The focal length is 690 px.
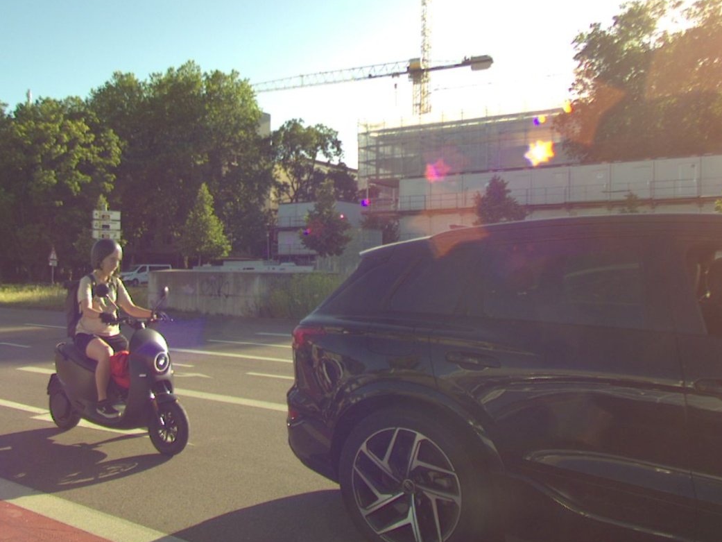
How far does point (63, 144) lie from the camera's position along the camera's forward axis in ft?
191

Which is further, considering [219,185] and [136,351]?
[219,185]

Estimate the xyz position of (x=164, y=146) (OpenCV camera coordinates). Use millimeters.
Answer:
(-21093, -12992, 71570)

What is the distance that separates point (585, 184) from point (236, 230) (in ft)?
130

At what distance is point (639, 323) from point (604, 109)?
57.8 metres

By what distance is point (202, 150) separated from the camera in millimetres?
77099

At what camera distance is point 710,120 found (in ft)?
194

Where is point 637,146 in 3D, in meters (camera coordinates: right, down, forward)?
(19.79, -8.91, 55.35)

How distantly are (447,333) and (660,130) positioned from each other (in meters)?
60.8

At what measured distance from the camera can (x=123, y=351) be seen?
560cm

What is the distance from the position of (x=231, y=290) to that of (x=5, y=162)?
5393cm

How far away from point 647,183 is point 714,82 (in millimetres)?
10146

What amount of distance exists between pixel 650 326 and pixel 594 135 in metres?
63.7

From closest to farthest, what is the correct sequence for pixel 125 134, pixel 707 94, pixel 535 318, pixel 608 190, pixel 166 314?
1. pixel 535 318
2. pixel 166 314
3. pixel 608 190
4. pixel 707 94
5. pixel 125 134

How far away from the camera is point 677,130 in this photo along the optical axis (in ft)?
177

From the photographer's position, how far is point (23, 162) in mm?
55732

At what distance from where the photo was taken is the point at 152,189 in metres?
76.3

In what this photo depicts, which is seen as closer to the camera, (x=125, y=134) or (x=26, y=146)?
(x=26, y=146)

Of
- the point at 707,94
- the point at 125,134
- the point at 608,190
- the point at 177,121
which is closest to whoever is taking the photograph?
the point at 608,190

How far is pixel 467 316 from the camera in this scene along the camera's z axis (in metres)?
3.45

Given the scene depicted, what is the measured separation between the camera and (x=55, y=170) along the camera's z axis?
6030cm

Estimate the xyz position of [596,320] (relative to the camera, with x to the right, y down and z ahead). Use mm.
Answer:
(949, 195, 3109)
